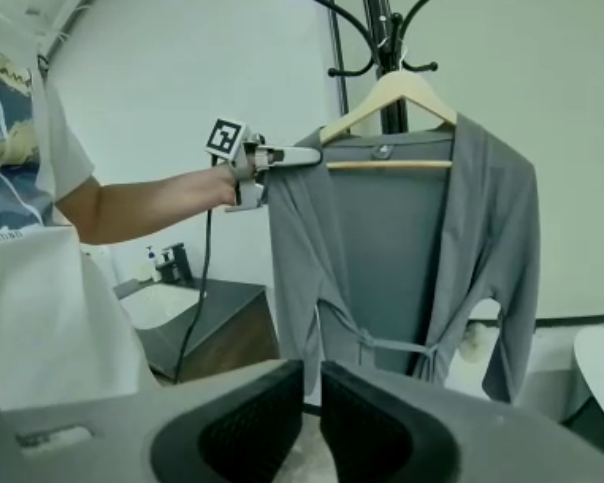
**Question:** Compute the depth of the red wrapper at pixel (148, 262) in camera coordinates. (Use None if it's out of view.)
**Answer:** None

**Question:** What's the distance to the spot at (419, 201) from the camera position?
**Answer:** About 0.395 meters

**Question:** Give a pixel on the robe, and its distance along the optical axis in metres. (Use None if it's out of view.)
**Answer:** (416, 244), 0.412 meters

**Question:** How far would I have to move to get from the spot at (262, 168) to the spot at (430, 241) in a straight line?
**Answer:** About 0.325 meters

